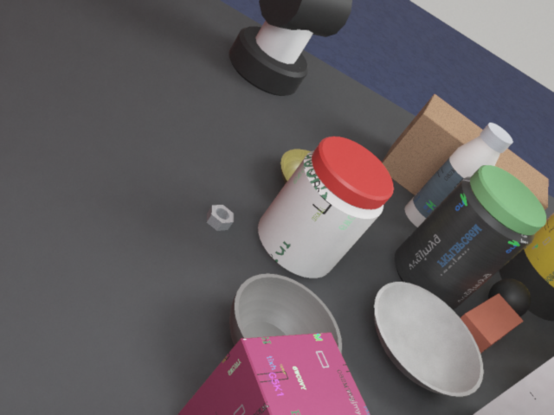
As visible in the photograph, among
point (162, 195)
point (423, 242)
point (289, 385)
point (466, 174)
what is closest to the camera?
point (289, 385)

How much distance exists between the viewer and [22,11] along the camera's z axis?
1.930 ft

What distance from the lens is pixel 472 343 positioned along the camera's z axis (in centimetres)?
54.4

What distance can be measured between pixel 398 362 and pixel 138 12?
47.3 centimetres

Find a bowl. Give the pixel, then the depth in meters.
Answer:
[427, 340], 0.547 meters

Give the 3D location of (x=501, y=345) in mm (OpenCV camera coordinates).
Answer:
(217, 134, 607)

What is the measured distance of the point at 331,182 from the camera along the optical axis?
46.8cm

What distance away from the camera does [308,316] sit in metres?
0.47

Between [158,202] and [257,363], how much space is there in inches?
8.68

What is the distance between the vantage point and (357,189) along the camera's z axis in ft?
1.52

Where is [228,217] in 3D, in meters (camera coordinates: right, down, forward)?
(-0.040, 0.008, 0.519)

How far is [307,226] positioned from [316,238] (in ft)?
0.04

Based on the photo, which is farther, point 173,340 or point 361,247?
point 361,247

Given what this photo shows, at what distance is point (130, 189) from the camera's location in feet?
1.62

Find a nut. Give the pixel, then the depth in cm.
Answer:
[220, 217], 52.6 cm

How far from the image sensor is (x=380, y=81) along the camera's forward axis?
326.2cm

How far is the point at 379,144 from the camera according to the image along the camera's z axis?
0.78m

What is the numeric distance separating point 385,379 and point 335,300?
7.7 centimetres

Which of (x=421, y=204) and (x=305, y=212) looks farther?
(x=421, y=204)
